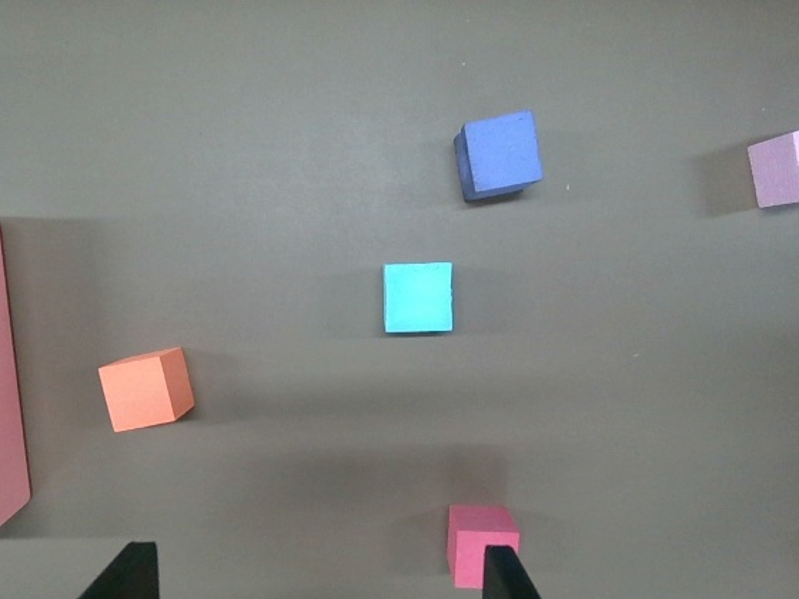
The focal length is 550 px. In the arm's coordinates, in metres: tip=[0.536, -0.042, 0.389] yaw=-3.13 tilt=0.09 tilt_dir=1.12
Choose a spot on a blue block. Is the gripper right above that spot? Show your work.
Blue block: pixel (498, 157)
Going straight down, the gripper lands at: (364, 343)
Gap right in the picture ≈ 0.119 m
Gap up in the picture ≈ 0.169 m
Picture right, in the arm's axes = (cos(yaw), sin(yaw)) = (cos(-3.13), sin(-3.13)) = (-1.000, -0.012)
Picture up, in the arm's axes = (-sin(yaw), cos(yaw)) = (0.012, -1.000)
Move = gap right × picture right + gap up × picture up = 0.119 × (-1.000, -0.012) + 0.169 × (0.012, -1.000) = (-0.117, -0.170) m
Goal = tip + move = (0.536, -0.042) + (-0.117, -0.170) = (0.419, -0.212) m
Length of the move = √((-0.117)² + (-0.170)²) = 0.206 m
Lined up (within 0.02 m)? 0.206 ≥ 0.02, so no
